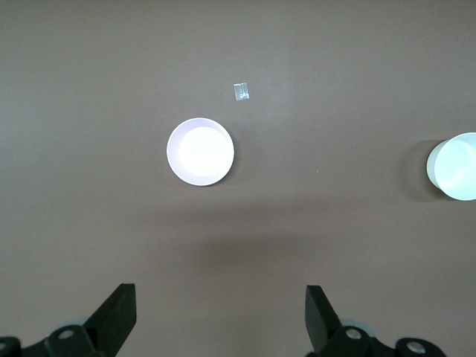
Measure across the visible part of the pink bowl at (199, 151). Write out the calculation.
Physical span ~ 12.6 cm
Edge pixels: (176, 127), (224, 176)
Apparent span = sqrt((224 - 176)**2 + (176 - 127)**2) = 69 px
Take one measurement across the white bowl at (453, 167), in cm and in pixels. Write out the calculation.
Physical span ~ 10.5 cm
Edge pixels: (451, 138), (451, 198)
Apparent span = 198 - 138 = 60 px
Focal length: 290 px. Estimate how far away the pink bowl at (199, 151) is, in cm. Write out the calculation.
Distance = focal length * physical span / apparent span = 290 * 12.6 / 69 = 53.0 cm
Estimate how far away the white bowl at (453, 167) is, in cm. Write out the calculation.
Distance = focal length * physical span / apparent span = 290 * 10.5 / 60 = 50.8 cm
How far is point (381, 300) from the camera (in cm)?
57.6
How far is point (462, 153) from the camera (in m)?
0.523
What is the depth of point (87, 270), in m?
0.589
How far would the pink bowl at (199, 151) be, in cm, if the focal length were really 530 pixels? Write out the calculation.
Distance = focal length * physical span / apparent span = 530 * 12.6 / 69 = 96.8 cm
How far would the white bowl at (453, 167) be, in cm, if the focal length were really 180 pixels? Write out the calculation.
Distance = focal length * physical span / apparent span = 180 * 10.5 / 60 = 31.5 cm
